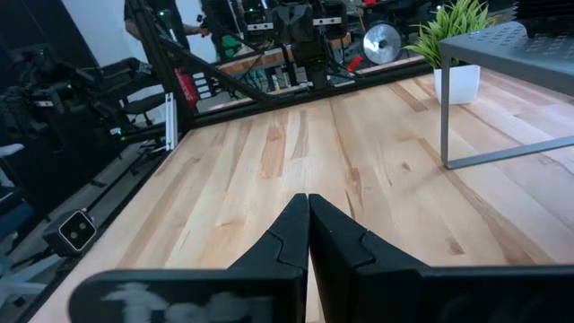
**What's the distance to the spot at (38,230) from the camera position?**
approximately 94.0 in

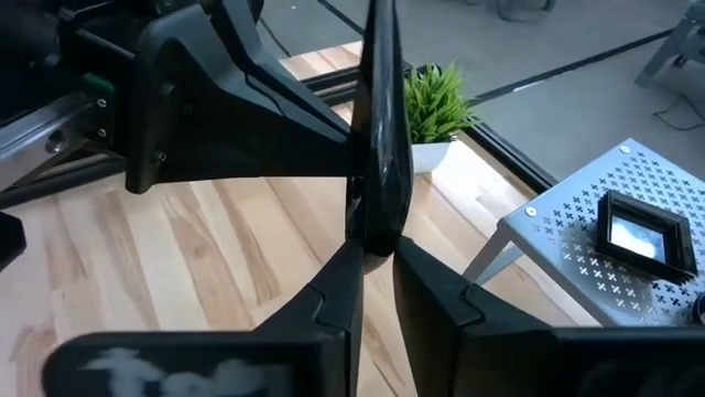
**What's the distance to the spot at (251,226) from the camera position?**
approximately 18.5 in

